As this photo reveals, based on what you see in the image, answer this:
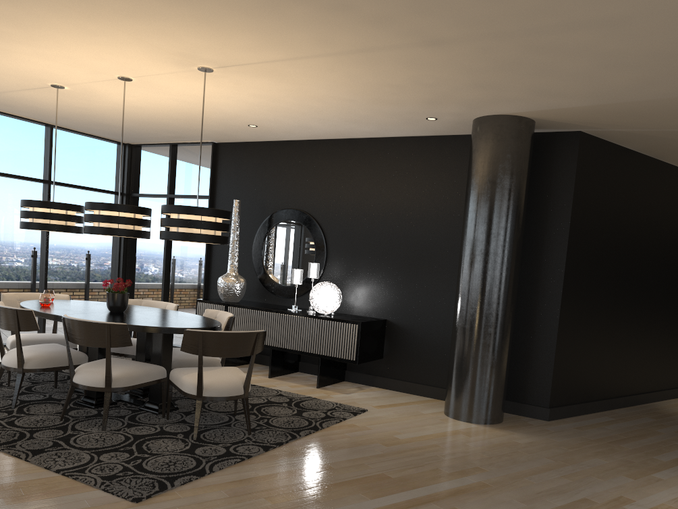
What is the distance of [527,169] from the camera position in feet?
17.6

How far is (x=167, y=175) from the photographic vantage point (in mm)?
8221

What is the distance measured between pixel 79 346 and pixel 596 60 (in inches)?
183

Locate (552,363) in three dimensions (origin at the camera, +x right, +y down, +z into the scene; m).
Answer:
(2.03, 1.04, 5.60)

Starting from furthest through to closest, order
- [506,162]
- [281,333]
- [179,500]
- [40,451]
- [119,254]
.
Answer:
[119,254] → [281,333] → [506,162] → [40,451] → [179,500]

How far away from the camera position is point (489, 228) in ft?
17.4

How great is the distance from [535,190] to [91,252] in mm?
5771

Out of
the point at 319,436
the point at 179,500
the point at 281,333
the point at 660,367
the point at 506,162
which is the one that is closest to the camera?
the point at 179,500

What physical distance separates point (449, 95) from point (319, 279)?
2820 mm

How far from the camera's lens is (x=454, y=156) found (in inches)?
244

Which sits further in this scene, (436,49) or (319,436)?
(319,436)

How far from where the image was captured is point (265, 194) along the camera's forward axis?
7.40 m

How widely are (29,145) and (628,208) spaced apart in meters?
6.88

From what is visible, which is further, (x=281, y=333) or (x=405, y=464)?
(x=281, y=333)

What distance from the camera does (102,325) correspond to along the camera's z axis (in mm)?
4158

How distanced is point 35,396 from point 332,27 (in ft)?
12.4

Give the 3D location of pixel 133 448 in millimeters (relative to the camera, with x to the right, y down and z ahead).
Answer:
(-1369, 1287, 3860)

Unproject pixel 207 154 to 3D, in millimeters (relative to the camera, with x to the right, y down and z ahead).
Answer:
(-1705, -1289, 7888)

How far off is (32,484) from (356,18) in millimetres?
3175

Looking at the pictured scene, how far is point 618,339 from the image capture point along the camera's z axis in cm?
632

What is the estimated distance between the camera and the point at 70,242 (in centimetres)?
786

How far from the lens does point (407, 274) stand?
6.40m

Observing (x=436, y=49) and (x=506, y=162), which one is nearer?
(x=436, y=49)
